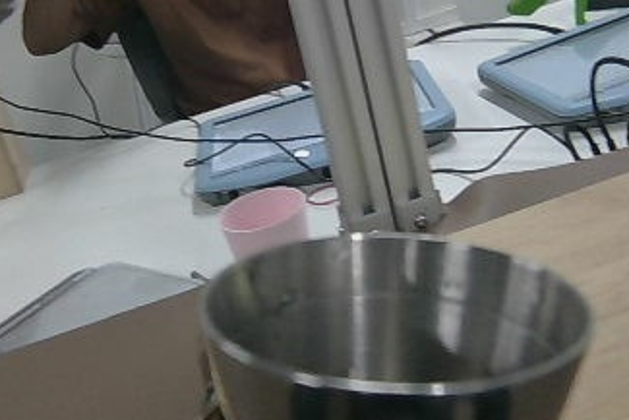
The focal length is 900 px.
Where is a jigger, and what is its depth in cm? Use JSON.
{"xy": [411, 393], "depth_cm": 16.3}
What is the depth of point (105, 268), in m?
0.891
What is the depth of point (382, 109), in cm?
57.9
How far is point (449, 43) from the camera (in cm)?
128.1
